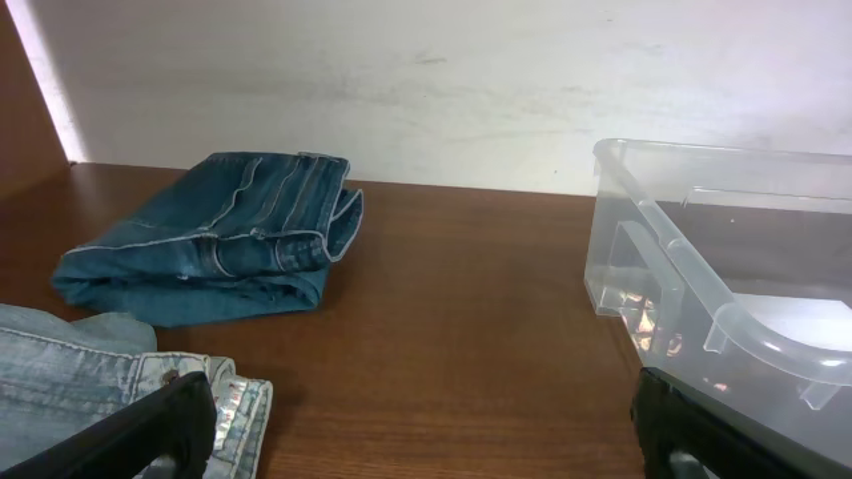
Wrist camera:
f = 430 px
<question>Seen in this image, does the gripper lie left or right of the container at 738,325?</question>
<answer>left</answer>
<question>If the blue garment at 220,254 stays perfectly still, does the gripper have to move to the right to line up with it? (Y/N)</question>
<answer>N</answer>
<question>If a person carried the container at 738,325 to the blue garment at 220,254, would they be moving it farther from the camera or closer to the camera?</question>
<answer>farther</answer>
